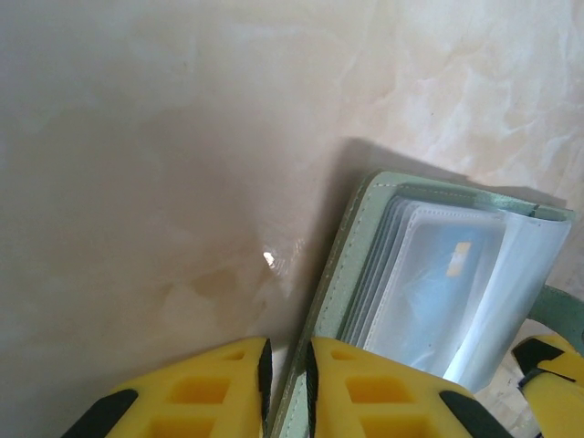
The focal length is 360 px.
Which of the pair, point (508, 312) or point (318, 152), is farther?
point (508, 312)

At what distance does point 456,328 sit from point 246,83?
0.354ft

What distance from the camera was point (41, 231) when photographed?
5.5 cm

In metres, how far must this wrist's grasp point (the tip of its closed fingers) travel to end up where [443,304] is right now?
0.051

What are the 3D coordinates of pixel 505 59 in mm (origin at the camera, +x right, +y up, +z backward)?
(65, 48, -105)

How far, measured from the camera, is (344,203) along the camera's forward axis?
8.9cm

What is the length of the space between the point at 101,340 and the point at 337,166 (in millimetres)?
61

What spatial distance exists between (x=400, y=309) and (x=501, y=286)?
7.1 centimetres

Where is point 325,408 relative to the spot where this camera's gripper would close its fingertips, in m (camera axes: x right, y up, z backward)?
(0.006, 0.002, 0.031)

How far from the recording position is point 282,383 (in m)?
0.101

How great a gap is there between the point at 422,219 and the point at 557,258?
17.0 cm

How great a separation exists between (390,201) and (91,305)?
0.215ft

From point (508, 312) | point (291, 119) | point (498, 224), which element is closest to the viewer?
point (291, 119)

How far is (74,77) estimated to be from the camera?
50 mm

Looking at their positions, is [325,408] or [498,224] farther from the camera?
[498,224]

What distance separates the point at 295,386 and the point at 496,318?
105 mm

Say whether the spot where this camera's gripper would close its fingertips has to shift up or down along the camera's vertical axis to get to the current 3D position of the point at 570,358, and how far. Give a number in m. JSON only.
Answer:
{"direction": "down", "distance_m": 0.034}

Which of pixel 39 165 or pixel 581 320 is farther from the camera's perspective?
pixel 581 320

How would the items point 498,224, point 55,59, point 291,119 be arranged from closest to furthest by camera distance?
point 55,59 → point 291,119 → point 498,224

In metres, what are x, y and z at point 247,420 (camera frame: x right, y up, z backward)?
(-0.006, -0.033, -0.060)

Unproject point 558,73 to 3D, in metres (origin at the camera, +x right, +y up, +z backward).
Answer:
(0.097, 0.053, -0.126)

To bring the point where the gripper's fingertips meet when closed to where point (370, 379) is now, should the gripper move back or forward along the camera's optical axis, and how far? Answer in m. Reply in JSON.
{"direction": "back", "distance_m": 0.024}

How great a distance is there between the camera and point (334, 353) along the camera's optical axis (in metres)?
0.080

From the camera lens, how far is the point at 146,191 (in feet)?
0.201

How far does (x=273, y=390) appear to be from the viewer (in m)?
0.100

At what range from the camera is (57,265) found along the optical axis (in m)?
0.058

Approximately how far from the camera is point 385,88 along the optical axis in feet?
0.273
